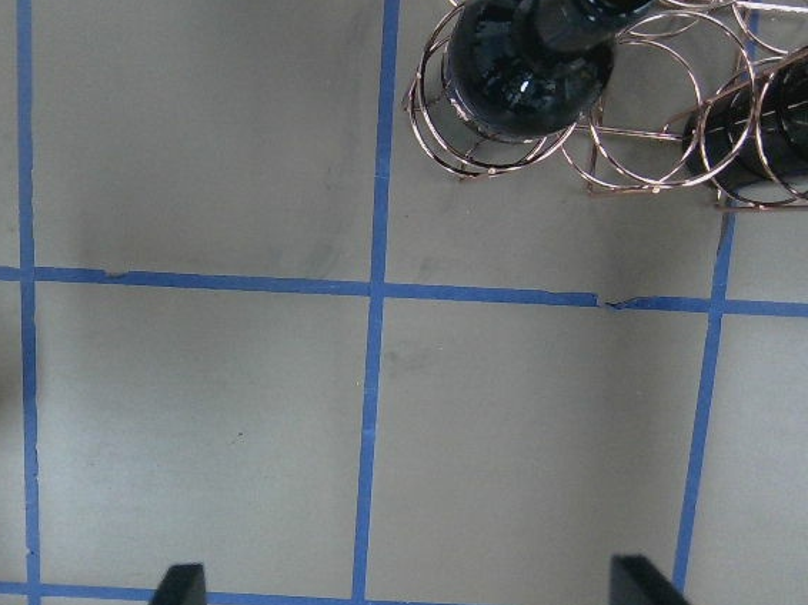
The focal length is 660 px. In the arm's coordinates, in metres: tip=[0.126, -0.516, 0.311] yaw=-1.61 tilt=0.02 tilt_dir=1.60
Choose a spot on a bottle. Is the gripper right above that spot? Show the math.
Bottle: at (530, 52)
Going straight down, the gripper lands at: (379, 370)
Offset right in the picture: about 0.058 m
Offset up in the picture: about 0.157 m
Picture right, in the arm's axes = (cos(yaw), sin(yaw)) = (cos(-1.61), sin(-1.61)) = (-0.039, -0.999)
Picture up, in the arm's axes = (-sin(yaw), cos(yaw)) = (0.999, -0.039)
Move = offset right * picture right + offset up * picture up = 0.058 * (-0.039, -0.999) + 0.157 * (0.999, -0.039) = (0.155, -0.064) m
New position = tip + move = (0.126, -0.516) + (0.155, -0.064) = (0.281, -0.580) m
Length of the move = sqrt(0.155^2 + (-0.064)^2) = 0.168 m
Lined up (within 0.02 m)? 0.168 >= 0.02, so no
